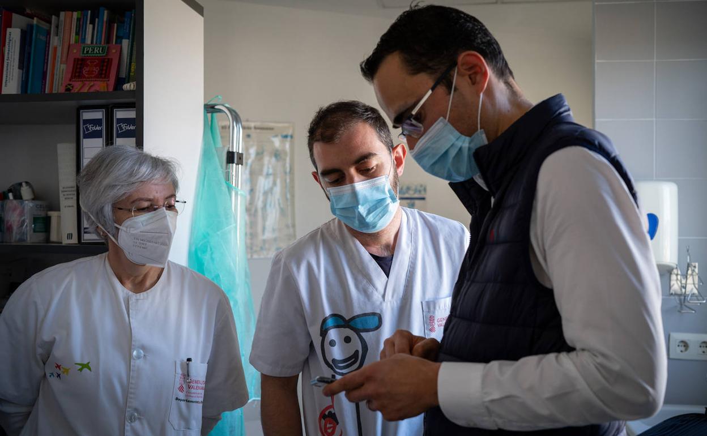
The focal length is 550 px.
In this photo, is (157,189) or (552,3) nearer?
(157,189)

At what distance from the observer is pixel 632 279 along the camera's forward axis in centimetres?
65

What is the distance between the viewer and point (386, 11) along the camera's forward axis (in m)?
3.39

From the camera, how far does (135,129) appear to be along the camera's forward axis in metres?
1.74

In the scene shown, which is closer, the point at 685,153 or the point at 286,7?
the point at 685,153

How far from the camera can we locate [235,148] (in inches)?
86.2

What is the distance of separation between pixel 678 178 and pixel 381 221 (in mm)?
1712

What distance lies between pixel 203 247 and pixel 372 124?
0.87 m

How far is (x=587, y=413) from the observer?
685mm

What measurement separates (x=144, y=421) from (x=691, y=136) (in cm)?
246

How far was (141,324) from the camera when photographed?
5.13 ft

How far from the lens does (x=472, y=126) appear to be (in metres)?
0.94

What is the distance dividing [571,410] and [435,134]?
19.9 inches

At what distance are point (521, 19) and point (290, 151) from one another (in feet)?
5.40

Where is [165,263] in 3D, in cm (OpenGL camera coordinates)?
(-56, -14, -164)

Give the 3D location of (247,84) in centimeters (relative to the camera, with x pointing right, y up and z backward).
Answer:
(-64, 80, -332)

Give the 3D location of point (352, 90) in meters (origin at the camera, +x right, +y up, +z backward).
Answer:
(-0.01, 0.79, -3.45)

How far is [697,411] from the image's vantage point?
2.41 m

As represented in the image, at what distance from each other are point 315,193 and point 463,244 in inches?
77.7

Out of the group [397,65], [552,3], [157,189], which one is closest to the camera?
[397,65]

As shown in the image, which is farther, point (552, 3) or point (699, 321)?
point (552, 3)

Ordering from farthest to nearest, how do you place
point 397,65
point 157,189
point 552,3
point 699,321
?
1. point 552,3
2. point 699,321
3. point 157,189
4. point 397,65

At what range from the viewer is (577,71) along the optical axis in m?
3.67
